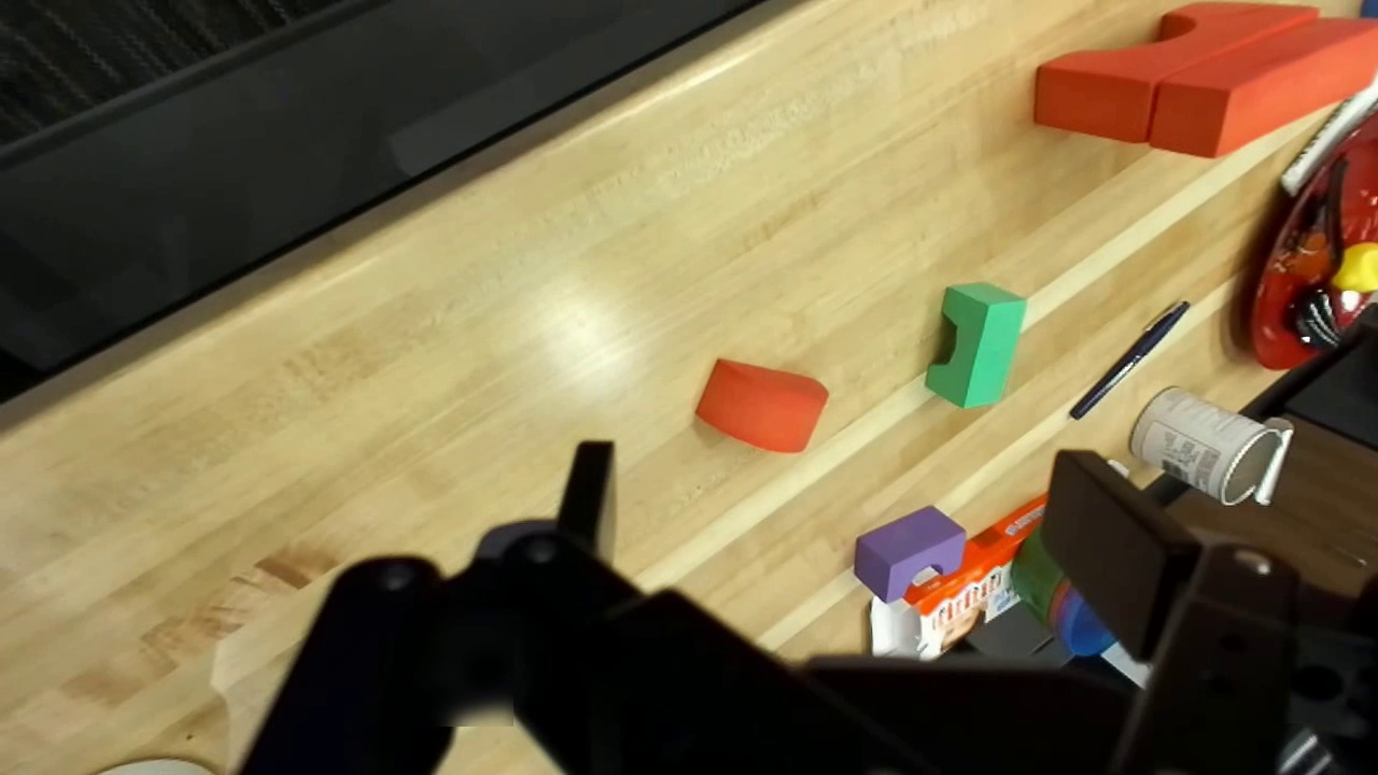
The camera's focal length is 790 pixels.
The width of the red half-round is 4.6 cm.
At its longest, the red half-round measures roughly 6.8 cm.
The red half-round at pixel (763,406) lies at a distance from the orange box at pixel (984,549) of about 33.5 cm.
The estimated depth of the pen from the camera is 67.7 cm.
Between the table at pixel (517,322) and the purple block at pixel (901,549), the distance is 34.9 cm.
